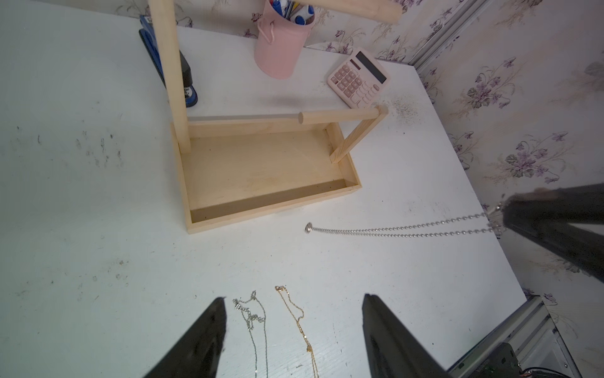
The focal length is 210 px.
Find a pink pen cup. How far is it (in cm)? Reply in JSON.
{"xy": [282, 36], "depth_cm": 37.9}
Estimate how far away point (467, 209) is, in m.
0.57
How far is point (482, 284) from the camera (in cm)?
49.1
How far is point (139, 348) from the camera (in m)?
0.24
